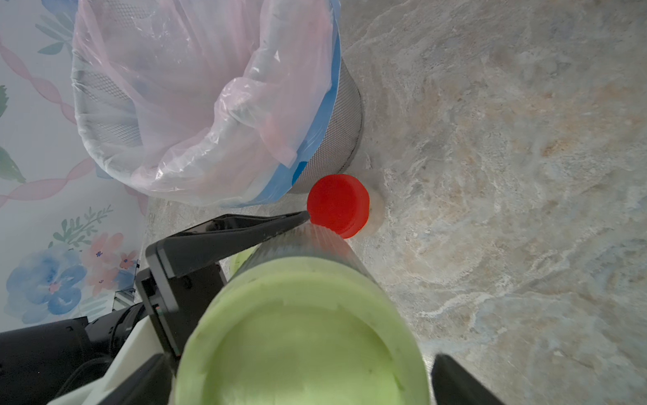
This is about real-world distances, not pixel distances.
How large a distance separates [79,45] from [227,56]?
16.0 cm

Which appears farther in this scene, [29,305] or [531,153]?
[29,305]

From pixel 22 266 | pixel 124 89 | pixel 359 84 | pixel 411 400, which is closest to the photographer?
pixel 411 400

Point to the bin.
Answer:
(347, 125)

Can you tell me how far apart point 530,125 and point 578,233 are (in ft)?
0.423

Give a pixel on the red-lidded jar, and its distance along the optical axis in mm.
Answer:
(337, 204), 317 mm

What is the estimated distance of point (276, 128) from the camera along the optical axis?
0.218 meters

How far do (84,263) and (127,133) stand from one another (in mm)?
496

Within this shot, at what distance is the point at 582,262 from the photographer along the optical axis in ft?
1.092

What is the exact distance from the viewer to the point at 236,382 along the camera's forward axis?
0.276 ft

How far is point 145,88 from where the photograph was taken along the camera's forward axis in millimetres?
319

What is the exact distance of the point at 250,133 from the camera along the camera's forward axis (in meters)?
0.203

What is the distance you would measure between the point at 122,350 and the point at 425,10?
0.508 metres

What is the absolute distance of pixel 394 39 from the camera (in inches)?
17.33

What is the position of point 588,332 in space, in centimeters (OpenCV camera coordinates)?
(29.2, 13.5, 32.6)

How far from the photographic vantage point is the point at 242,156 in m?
0.214

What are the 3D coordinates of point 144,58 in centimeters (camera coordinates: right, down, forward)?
(-22.1, -16.5, 33.2)

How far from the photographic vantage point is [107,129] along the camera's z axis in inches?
10.65

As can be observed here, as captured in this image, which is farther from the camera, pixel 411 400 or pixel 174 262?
pixel 174 262
